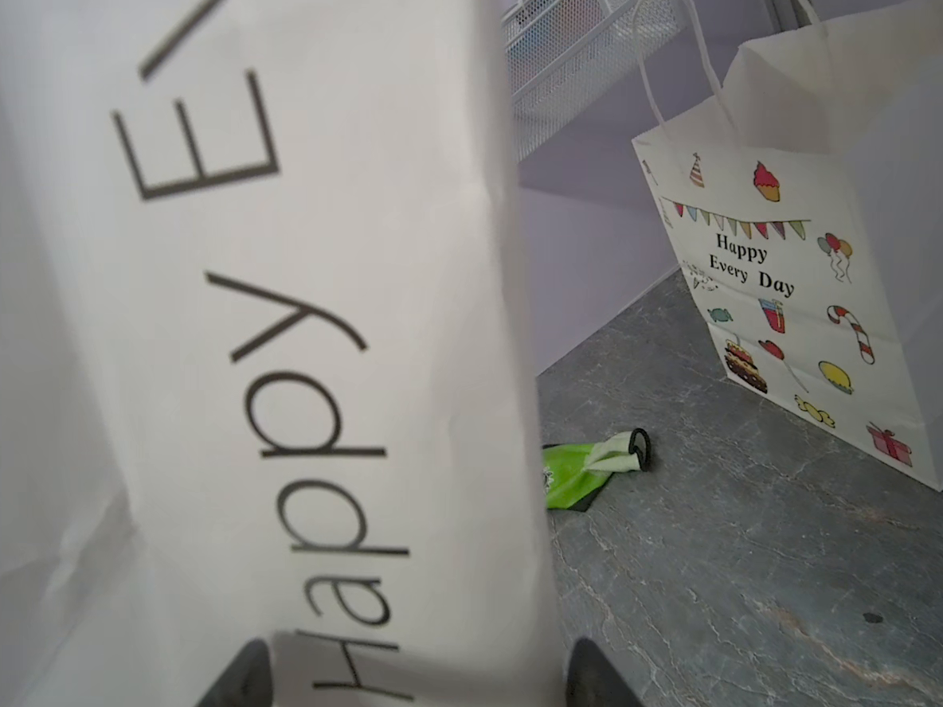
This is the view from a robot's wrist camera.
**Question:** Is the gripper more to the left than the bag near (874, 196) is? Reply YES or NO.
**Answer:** YES

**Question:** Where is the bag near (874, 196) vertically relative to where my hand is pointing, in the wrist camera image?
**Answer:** 1.4 inches up

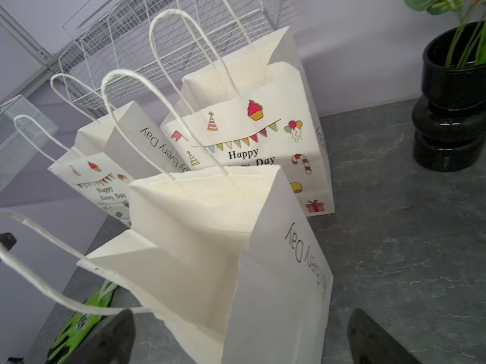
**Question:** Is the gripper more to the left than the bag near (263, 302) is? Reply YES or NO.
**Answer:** YES

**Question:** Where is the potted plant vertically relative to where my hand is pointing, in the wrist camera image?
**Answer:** 2.1 inches up

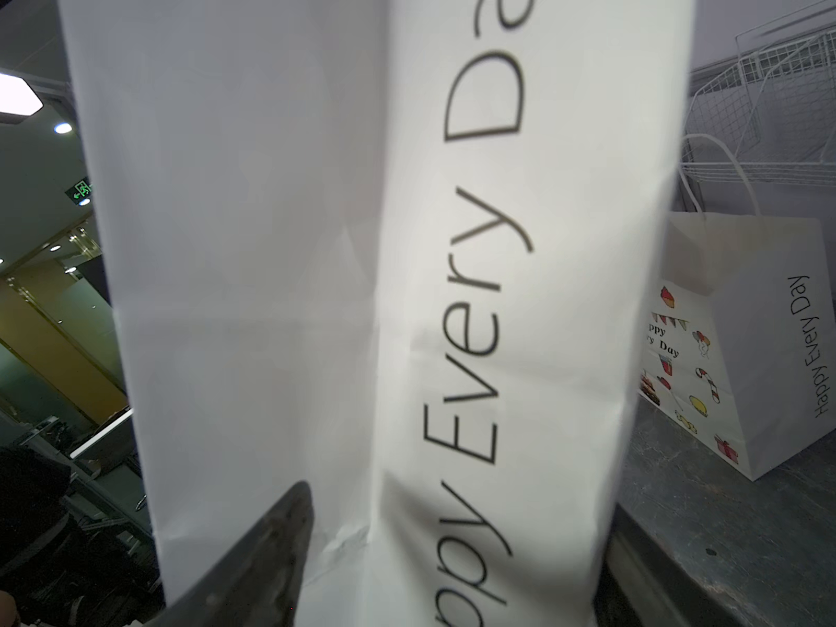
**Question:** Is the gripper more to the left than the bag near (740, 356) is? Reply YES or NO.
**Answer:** YES

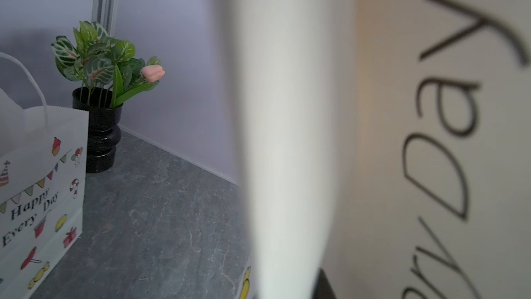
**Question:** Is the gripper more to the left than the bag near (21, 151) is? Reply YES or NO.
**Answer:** NO

